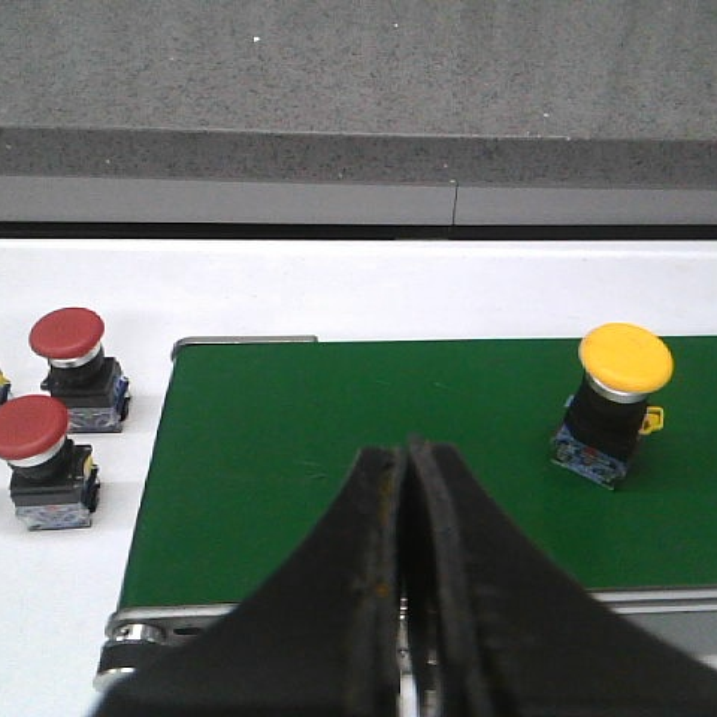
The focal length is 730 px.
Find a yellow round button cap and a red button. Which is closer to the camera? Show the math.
Yellow round button cap: pixel (620, 354), depth ≈ 31.5 cm
Red button: pixel (27, 426), depth ≈ 35.3 cm
Depths: 31.5 < 35.3
Closer to the camera: yellow round button cap
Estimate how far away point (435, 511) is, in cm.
9.4
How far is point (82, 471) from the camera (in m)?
0.381
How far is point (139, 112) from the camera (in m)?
0.528
